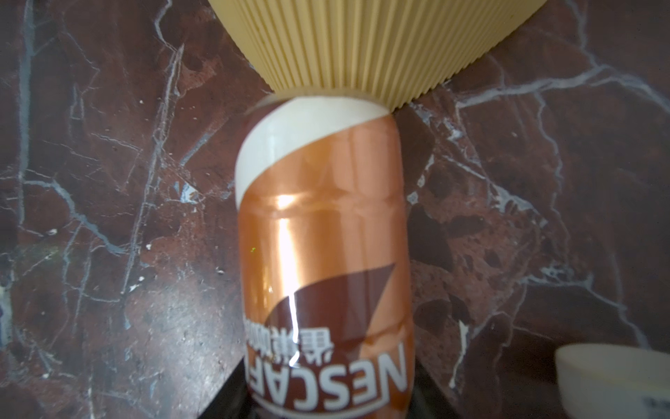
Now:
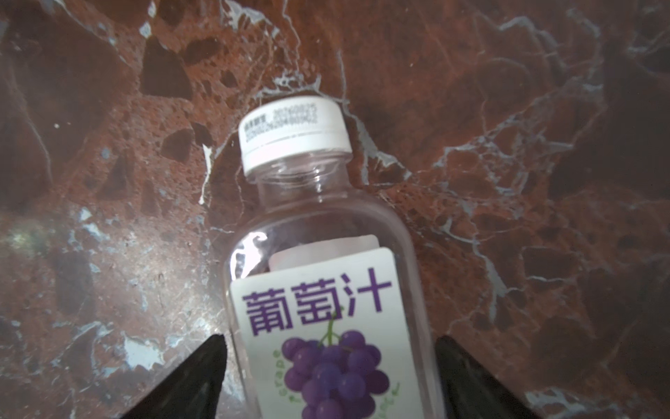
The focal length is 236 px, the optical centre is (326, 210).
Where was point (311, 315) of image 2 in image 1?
out of view
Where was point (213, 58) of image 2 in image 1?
[477, 236]
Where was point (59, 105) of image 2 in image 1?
hidden
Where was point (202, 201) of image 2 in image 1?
[453, 385]
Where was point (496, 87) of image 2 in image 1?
out of view
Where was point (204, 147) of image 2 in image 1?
[461, 323]
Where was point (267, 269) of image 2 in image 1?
out of view
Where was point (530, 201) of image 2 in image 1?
out of view
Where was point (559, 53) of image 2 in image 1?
out of view
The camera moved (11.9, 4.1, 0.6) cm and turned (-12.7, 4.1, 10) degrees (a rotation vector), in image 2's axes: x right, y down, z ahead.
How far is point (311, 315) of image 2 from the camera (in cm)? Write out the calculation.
In image 1: out of view, so can't triangulate
Depth by eye ≈ 7.4 cm
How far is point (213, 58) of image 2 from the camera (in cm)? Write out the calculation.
In image 1: (477, 236)
Lens distortion: small, but non-square pixels can throw off triangulation
Depth by eye ≈ 11.3 cm
